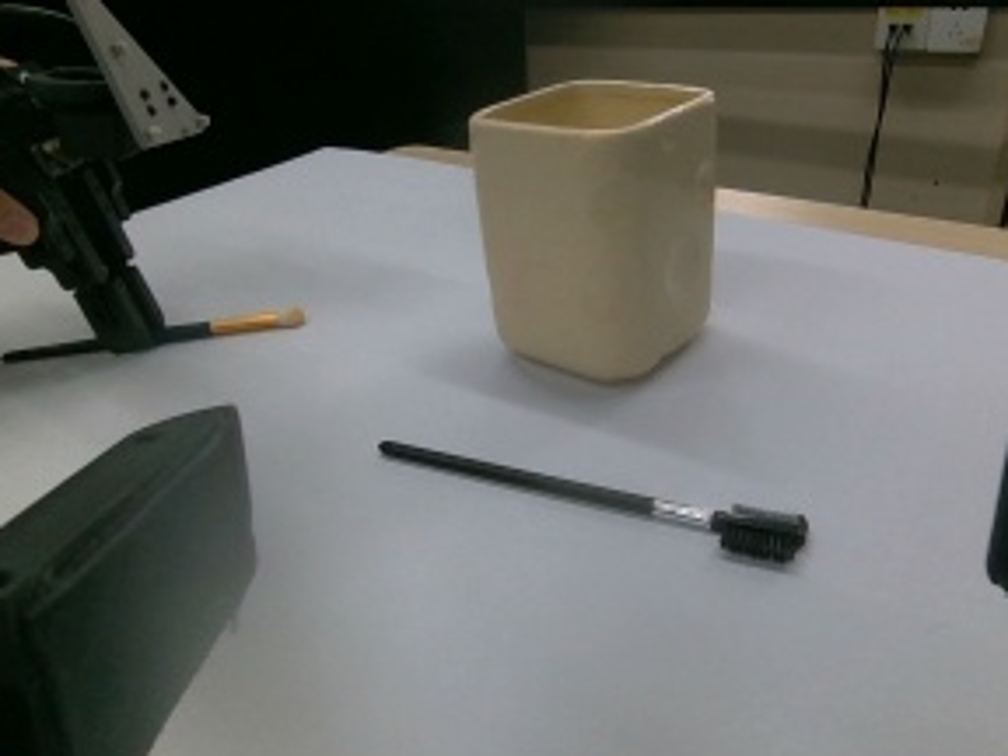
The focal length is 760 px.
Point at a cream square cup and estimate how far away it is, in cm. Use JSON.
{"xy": [593, 148], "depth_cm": 27.1}
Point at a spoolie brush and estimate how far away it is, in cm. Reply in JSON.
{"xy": [764, 533], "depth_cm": 24.0}
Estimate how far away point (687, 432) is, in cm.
29.8
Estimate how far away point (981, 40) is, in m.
1.256
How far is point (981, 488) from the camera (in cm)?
25.6
